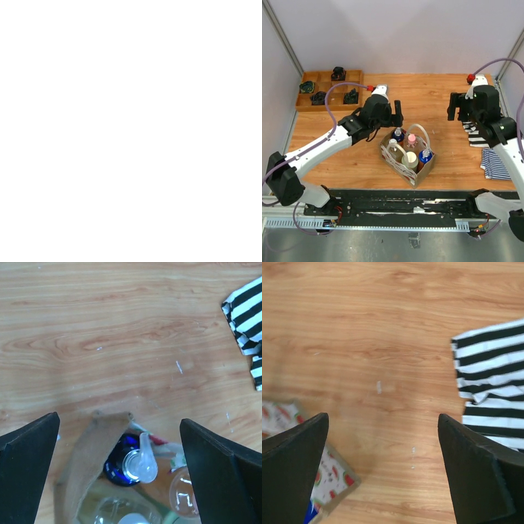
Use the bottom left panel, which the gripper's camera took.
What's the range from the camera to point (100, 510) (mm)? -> 194 mm
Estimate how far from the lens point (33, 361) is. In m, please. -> 0.32 m
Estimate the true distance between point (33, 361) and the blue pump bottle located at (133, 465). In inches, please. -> 9 in
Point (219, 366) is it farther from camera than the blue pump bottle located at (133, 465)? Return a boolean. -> True
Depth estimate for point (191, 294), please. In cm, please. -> 44 cm
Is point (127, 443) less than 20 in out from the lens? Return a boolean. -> True
